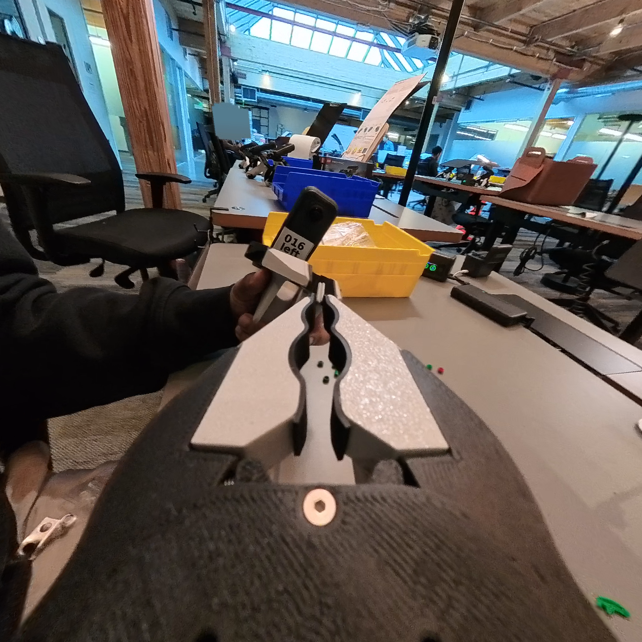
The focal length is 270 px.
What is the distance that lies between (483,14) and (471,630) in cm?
780.1

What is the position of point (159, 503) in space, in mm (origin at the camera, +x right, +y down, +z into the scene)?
(-32, 36, 54)

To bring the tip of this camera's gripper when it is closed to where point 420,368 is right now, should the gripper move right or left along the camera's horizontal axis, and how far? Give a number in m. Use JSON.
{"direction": "right", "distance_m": 0.032}

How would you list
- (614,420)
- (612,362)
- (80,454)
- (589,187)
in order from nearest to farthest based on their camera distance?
(614,420) → (612,362) → (80,454) → (589,187)

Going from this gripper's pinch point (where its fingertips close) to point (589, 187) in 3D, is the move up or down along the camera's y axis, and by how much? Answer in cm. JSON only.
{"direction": "up", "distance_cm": 146.0}

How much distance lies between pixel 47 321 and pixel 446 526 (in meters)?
0.35

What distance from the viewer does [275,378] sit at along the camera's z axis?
0.08m

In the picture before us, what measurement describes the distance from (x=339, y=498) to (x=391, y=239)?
0.63 meters

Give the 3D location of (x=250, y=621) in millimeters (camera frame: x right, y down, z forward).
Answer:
(-10, 42, 38)

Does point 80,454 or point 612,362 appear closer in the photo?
point 612,362

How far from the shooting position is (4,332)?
0.784 feet

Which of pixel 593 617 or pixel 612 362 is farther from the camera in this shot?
pixel 612 362

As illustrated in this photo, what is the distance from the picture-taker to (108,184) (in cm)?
115.4

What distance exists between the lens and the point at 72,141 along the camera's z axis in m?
1.00

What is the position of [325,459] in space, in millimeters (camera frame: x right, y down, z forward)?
(4, 123, 240)

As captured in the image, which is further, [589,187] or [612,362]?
[589,187]

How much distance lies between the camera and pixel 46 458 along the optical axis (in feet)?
0.88

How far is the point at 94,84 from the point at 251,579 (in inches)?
259.64

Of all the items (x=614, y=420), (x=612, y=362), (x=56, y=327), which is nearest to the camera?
(x=56, y=327)

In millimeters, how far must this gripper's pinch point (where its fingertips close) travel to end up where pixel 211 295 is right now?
172

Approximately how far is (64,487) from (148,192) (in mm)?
1741

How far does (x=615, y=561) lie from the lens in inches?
7.91

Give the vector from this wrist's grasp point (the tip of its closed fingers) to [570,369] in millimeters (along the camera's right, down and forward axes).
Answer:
(372, 88, 249)

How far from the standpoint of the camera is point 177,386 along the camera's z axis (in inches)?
11.31

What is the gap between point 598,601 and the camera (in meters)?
0.18

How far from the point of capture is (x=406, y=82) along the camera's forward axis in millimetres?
1190

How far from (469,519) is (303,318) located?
80 mm
